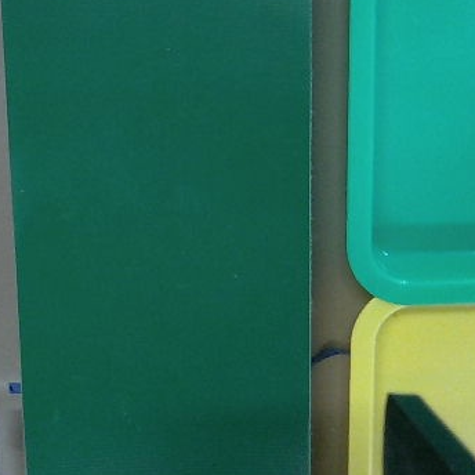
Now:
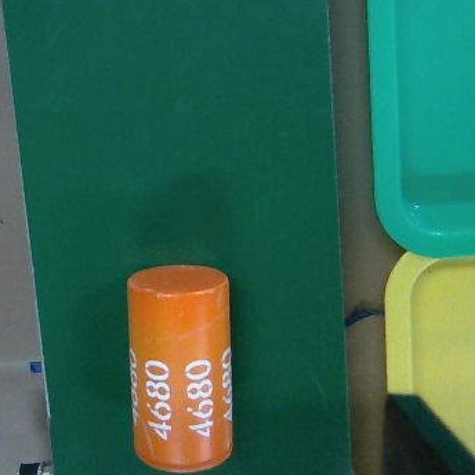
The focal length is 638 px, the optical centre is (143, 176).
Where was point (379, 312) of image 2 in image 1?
[345, 351]
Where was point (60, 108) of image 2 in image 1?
[53, 148]
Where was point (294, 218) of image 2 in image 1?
[268, 263]
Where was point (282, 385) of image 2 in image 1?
[249, 421]
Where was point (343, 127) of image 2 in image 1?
[320, 175]
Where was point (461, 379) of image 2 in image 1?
hidden
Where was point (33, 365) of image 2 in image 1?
[12, 385]
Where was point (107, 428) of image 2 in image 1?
[80, 454]
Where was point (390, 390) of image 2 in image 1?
[352, 427]
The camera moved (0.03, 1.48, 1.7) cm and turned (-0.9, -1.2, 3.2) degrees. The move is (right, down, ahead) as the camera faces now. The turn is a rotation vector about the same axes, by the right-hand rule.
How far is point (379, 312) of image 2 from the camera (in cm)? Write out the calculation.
Same point in image 1: (345, 351)
Lens distortion: small
Corrected for the turn = (345, 351) rotated by (0.9, 1.2, -3.2) degrees = (368, 330)
Parallax in y = 330 − 312 = 18 px
Pixels from centre = 330 − 176 = 154 px
Depth = (focal length × move down − pixels from centre × move ahead) / parallax = (638 × 1.48 − 154 × 1.7) / 18 = (944.24 − 261.8) / 18 = 682.44 / 18 = 37.9 cm
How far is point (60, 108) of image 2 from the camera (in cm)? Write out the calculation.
Same point in image 1: (53, 148)
Lens distortion: small
Corrected for the turn = (53, 148) rotated by (0.9, 1.2, -3.2) degrees = (65, 143)
Parallax in y = 143 − 108 = 35 px
Pixels from centre = 143 − 176 = -33 px
Depth = (focal length × move down − pixels from centre × move ahead) / parallax = (638 × 1.48 − (-33) × 1.7) / 35 = (944.24 − (-56.1)) / 35 = 1000.34 / 35 = 28.6 cm
